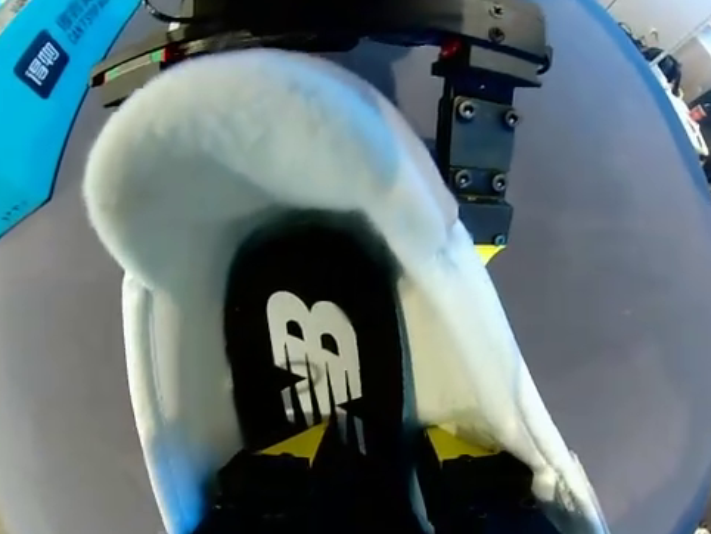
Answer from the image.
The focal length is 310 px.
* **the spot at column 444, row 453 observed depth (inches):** 3
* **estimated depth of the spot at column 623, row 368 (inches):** 5
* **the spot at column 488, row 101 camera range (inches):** 3
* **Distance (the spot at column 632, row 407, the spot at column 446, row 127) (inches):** 8
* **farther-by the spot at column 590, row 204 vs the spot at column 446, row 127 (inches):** 3
